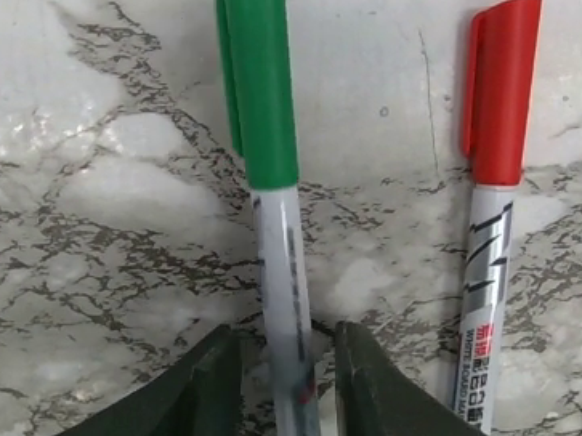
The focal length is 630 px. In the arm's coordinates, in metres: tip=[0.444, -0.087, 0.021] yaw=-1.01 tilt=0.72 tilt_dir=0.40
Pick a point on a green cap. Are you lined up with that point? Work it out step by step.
Green cap: pixel (250, 2)
Where the gripper would land if lowered straight down: (284, 336)
Offset right in the image ~ -0.008 m
Offset up in the image ~ 0.070 m
Image right, in the arm's axes = (cos(yaw), sin(yaw)) = (cos(-1.01), sin(-1.01)) = (0.532, -0.847)
Image up, in the arm's axes = (-sin(yaw), cos(yaw)) = (0.847, 0.532)
Move = offset right * image right + offset up * image up = -0.008 * (0.532, -0.847) + 0.070 * (0.847, 0.532) = (0.055, 0.044) m
Goal = tip + move = (0.444, -0.087) + (0.055, 0.044) = (0.499, -0.043) m
Distance to move = sqrt(0.055**2 + 0.044**2) = 0.070 m
Lined up (within 0.02 m)? 0.070 >= 0.02, so no
